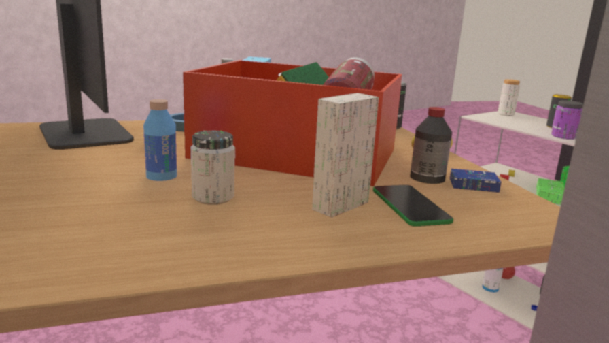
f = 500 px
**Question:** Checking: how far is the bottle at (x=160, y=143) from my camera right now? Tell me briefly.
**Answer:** The depth is 85.8cm.

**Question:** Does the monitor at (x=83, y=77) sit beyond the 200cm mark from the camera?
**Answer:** No

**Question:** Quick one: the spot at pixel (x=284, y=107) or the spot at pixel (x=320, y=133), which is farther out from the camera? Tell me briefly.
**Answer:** That would be the spot at pixel (x=284, y=107).

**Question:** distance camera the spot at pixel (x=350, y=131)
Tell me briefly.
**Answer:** 74.4cm or so.

